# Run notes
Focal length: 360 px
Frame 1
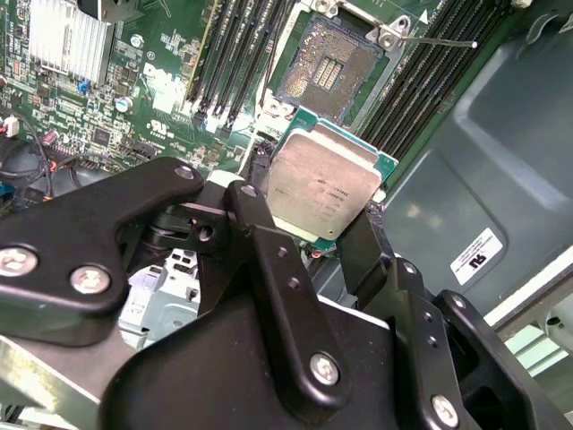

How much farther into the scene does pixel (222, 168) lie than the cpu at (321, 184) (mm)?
136

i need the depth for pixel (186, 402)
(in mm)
54

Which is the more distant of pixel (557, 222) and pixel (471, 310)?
pixel (557, 222)

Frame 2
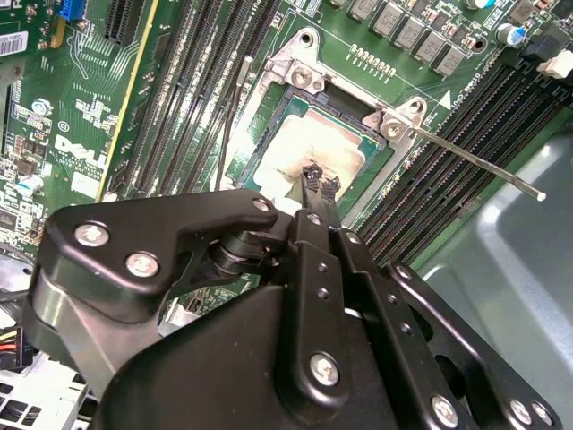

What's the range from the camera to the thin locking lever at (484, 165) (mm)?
113

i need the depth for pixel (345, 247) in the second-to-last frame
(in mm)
152

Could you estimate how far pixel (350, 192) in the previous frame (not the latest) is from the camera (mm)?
146

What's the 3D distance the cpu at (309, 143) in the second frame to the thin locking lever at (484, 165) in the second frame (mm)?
73

